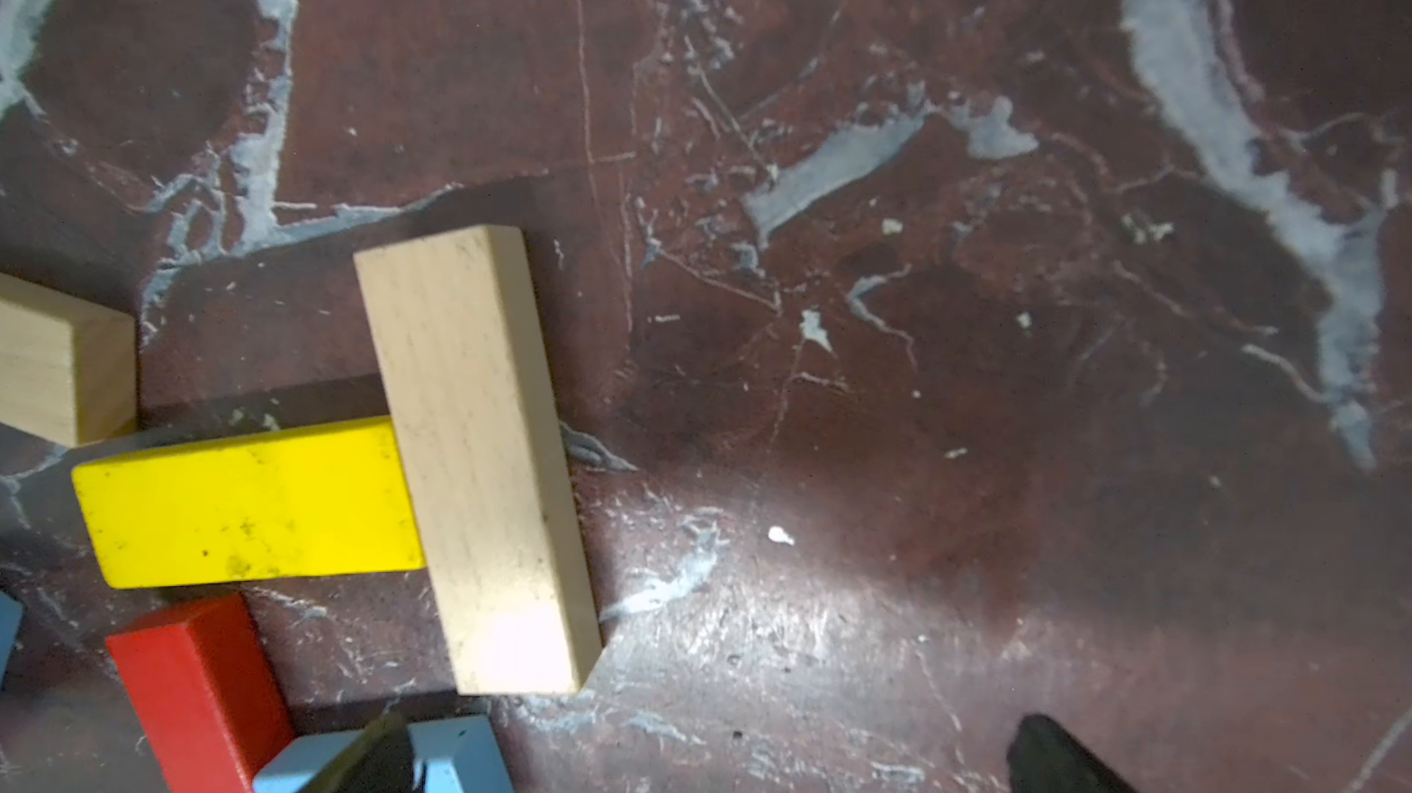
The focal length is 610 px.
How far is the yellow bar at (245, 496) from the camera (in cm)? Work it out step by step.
Real size: about 3.1 cm
Edge pixels: (237, 438), (257, 578)
Size in the image = sqrt((257 - 237)^2 + (578 - 438)^2) = 141 px
Distance = focal length * real size / size in the image = 610 * 3.1 / 141 = 13.4 cm
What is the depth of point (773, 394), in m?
0.120
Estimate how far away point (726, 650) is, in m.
0.134
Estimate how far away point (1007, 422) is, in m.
0.112
